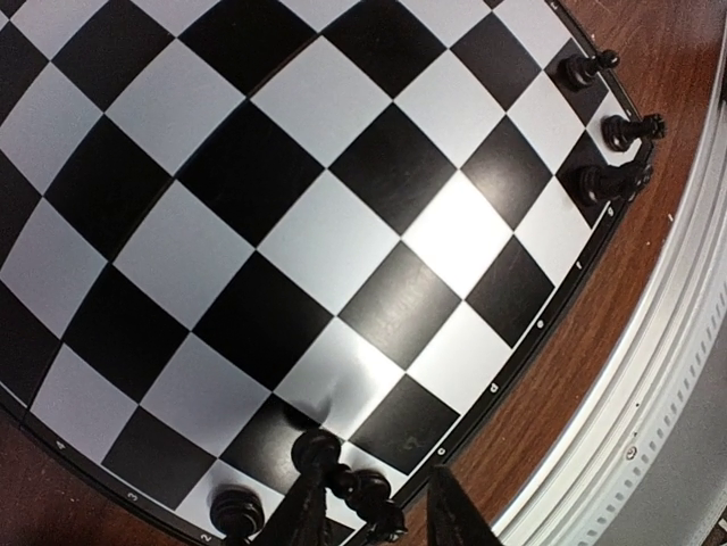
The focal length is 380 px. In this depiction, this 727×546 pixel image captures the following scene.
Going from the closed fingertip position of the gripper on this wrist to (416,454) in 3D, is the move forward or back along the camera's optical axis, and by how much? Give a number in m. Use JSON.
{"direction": "forward", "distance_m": 0.040}

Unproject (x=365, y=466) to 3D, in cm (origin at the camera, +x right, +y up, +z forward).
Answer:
(-0.3, -6.6, 12.7)

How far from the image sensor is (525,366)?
0.461 feet

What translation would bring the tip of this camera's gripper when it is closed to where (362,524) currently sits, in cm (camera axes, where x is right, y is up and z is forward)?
(-0.5, -4.2, 3.8)

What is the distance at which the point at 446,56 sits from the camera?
0.12 metres

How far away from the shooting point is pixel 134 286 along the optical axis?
0.318 feet

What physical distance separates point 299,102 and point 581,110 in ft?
0.39

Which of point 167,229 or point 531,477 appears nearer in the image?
point 167,229

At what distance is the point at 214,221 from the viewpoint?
102 mm

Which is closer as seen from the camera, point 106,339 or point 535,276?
point 106,339

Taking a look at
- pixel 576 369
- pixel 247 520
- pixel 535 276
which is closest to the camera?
pixel 247 520

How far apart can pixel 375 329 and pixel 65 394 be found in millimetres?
107

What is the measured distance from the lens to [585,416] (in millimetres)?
184

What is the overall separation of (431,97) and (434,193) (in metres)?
0.03

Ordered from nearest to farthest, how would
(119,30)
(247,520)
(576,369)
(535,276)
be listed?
(119,30) → (247,520) → (535,276) → (576,369)

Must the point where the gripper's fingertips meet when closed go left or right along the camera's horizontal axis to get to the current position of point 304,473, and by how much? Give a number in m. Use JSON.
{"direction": "left", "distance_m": 0.018}

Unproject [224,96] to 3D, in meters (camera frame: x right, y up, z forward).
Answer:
(-0.044, 0.055, 0.097)

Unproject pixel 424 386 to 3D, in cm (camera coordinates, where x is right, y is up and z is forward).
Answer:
(1.8, -3.5, 12.9)

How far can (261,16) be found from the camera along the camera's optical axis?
9.6cm

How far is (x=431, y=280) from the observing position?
4.89 inches

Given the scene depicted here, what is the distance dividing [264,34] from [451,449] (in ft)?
0.52

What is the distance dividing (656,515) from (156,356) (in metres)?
0.40

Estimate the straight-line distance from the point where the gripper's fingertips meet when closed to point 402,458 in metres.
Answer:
0.04

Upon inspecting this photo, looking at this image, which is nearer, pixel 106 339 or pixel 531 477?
pixel 106 339

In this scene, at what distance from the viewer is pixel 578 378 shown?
177mm

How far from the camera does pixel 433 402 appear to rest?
131 millimetres

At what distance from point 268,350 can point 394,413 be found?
4.9 cm
